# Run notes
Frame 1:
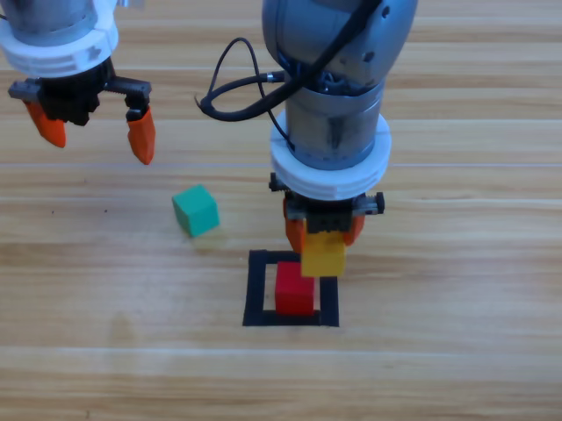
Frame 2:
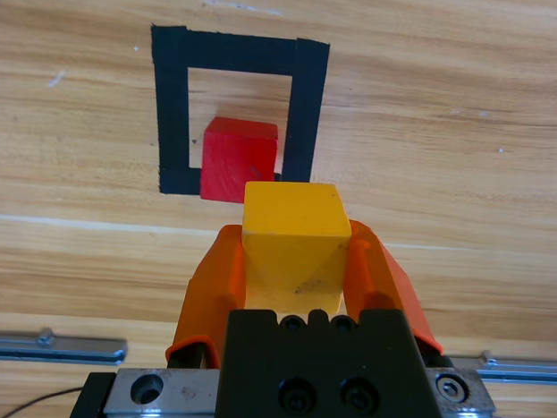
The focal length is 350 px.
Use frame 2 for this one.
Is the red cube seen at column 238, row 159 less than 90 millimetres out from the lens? no
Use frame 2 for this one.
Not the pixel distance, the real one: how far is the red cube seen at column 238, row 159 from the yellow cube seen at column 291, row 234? 82 millimetres
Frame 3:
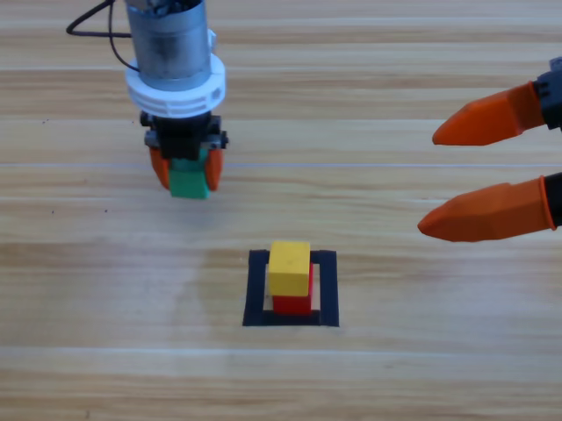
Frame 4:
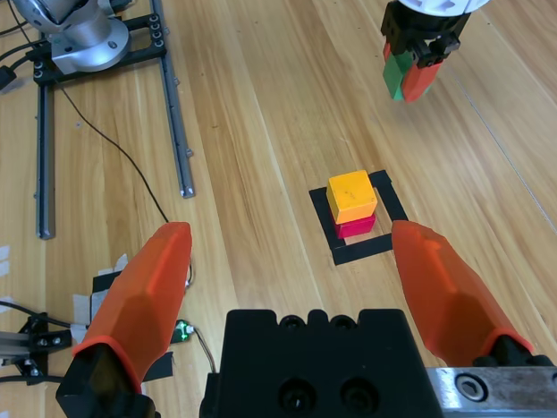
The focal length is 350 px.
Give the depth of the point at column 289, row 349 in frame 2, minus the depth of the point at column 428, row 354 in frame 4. -276 millimetres
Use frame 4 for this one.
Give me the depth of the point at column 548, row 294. 373 millimetres
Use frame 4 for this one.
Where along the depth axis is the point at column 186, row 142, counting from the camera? 487 millimetres
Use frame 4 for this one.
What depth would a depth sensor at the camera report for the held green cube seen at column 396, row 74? 369 millimetres
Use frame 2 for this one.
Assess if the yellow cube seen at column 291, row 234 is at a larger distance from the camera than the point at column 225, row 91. no
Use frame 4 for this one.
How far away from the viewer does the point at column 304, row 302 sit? 390 millimetres
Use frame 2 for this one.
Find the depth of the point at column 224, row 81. 211 millimetres
